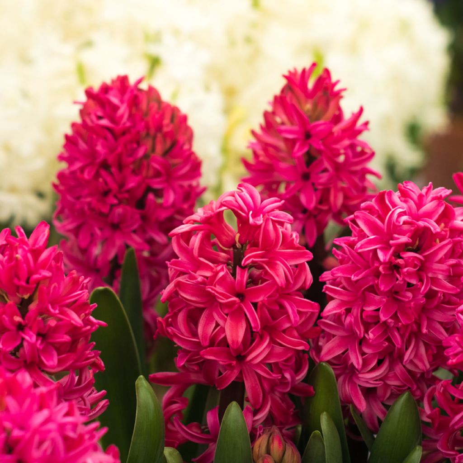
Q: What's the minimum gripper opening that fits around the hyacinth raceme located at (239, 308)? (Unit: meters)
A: Something like 0.067 meters.
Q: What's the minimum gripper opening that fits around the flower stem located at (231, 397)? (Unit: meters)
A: Something like 0.013 meters.
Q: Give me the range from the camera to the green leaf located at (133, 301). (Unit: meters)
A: It's roughly 0.583 meters from the lens.
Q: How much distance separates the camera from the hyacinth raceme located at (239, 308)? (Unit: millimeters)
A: That's 472 millimeters.
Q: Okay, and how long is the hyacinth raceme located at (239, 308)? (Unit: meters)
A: Around 0.117 meters long.
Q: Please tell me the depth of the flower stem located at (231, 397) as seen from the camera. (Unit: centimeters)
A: Roughly 50.0 centimeters from the viewpoint.
